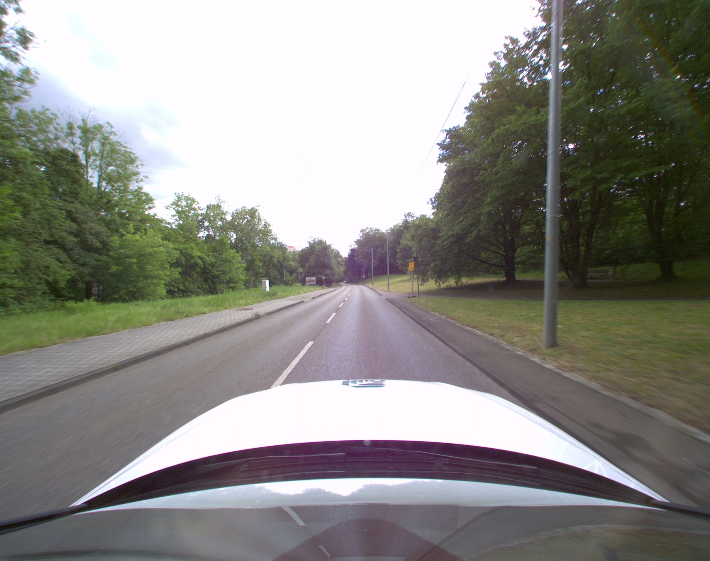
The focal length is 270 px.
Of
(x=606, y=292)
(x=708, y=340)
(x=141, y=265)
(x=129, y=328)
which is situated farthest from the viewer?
(x=141, y=265)

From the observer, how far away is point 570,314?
285 inches

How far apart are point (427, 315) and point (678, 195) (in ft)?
43.7

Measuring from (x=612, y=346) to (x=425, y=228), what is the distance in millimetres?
19733

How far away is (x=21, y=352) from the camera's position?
5820 millimetres

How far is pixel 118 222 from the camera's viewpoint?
2332 cm

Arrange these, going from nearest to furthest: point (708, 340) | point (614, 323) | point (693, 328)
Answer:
point (708, 340) → point (693, 328) → point (614, 323)

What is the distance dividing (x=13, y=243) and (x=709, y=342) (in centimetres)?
2583

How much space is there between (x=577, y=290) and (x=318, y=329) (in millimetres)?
13920

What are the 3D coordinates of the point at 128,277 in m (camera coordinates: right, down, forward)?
(-19.30, -0.14, 22.19)

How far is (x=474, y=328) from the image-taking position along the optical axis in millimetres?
7535

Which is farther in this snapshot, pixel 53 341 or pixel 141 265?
pixel 141 265

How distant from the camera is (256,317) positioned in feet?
37.8

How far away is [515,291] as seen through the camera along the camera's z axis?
1799cm

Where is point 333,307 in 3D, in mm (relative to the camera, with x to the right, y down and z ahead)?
(-1584, 1690, 16096)

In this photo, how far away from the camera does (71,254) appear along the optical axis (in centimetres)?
1952

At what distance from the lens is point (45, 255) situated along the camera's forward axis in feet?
50.5

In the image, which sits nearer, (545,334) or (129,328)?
(545,334)

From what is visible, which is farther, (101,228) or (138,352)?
(101,228)

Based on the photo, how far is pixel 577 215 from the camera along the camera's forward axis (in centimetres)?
1430

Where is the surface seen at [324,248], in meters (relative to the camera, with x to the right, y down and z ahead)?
(-9.92, -8.28, 74.31)

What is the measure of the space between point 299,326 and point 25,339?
265 inches

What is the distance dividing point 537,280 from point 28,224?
122 ft
